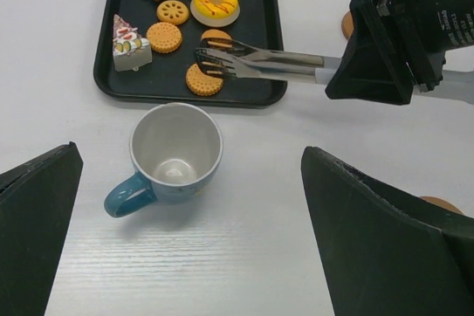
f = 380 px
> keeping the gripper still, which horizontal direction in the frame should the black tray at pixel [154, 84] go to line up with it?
right
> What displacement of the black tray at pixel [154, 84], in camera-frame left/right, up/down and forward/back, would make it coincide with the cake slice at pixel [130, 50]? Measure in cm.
left: 2.6, up: 4.0 and back: 2.2
